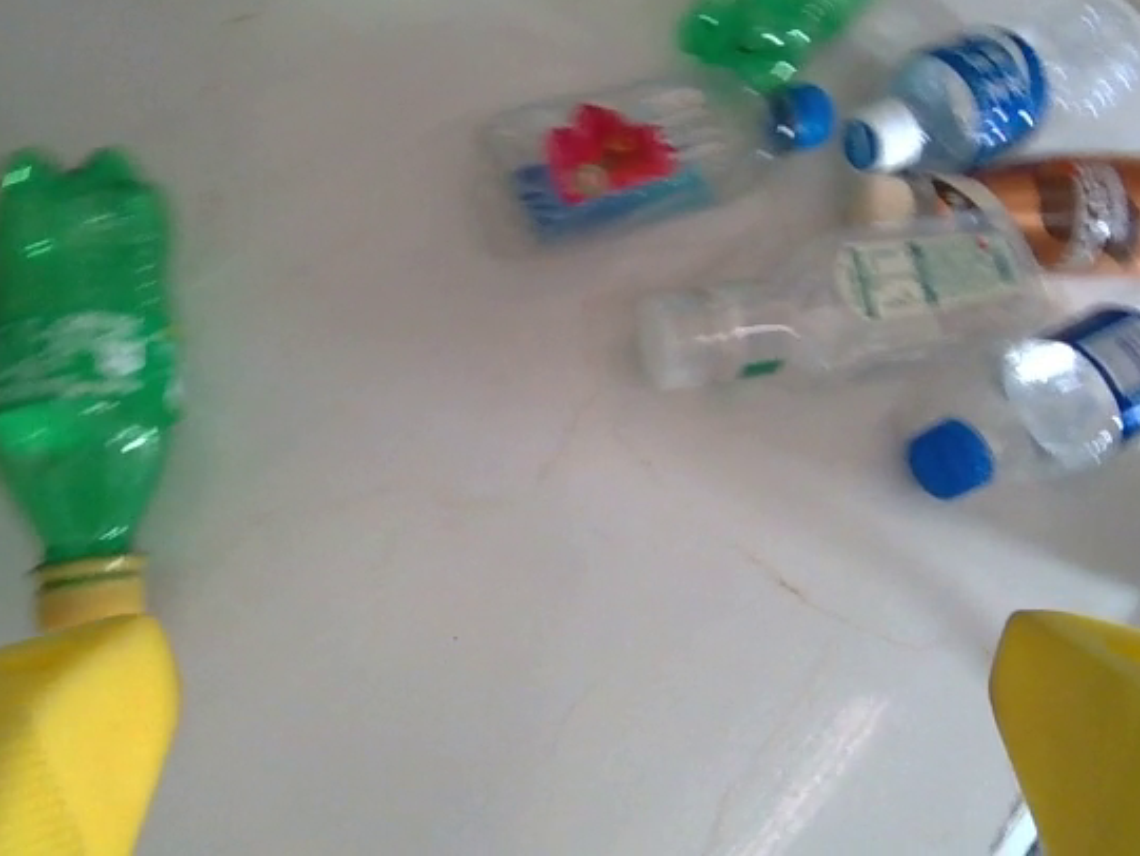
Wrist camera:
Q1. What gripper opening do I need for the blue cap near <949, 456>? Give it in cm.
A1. roughly 3.2 centimetres

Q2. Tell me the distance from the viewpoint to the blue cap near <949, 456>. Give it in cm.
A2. Looks like 33.3 centimetres.

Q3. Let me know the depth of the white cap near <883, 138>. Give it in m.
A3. It's 0.371 metres away.

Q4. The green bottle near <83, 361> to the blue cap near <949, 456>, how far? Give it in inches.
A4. About 12.5 inches apart.

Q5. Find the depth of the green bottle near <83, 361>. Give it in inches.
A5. Roughly 10.1 inches from the viewpoint.

